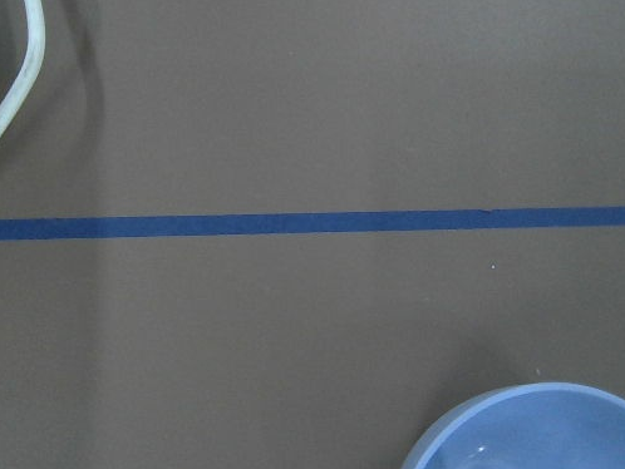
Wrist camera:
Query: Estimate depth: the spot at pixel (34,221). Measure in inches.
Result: 10.6
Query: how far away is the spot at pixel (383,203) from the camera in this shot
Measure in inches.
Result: 11.7
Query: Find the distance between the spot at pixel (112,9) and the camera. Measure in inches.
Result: 11.2
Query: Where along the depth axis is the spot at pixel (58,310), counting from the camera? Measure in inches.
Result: 10.6
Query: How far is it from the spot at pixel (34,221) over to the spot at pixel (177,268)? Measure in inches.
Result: 2.8
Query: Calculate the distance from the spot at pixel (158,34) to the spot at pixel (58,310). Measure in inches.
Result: 5.7
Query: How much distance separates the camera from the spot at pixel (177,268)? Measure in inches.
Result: 11.0
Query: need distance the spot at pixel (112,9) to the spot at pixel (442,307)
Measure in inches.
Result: 8.8
